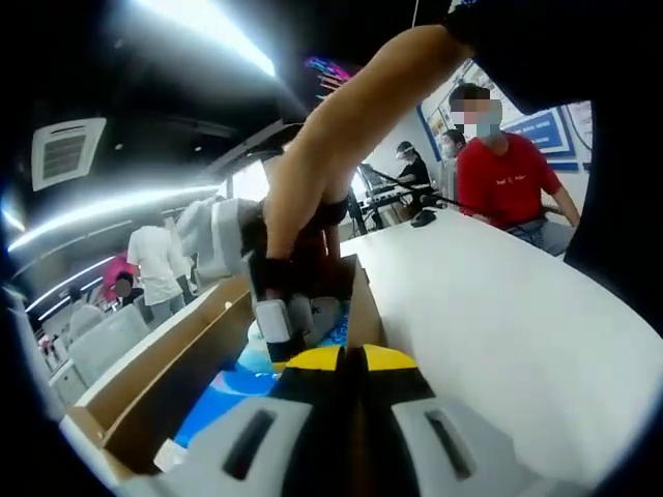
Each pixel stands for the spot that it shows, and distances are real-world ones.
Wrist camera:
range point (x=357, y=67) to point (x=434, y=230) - 1.04 m
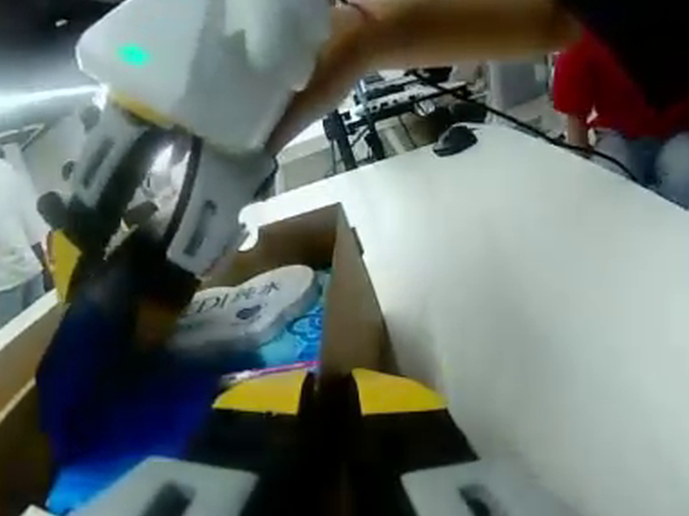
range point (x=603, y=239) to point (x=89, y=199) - 0.36 m
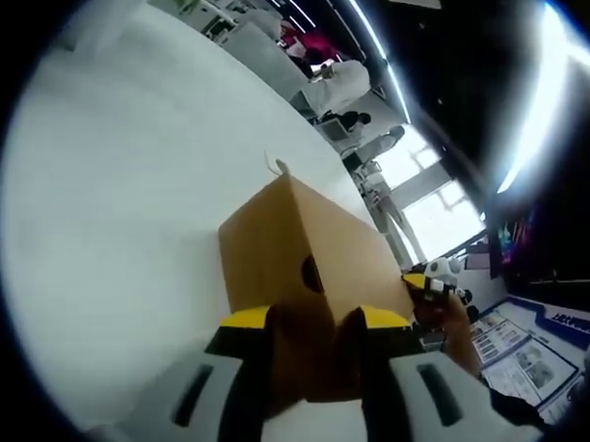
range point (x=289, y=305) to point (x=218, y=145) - 0.24 m
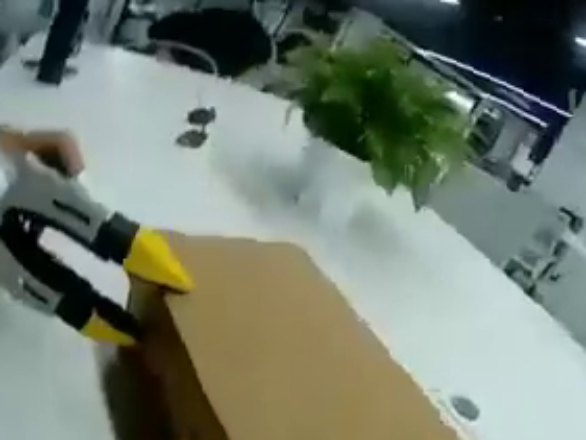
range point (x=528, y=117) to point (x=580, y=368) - 5.24 m
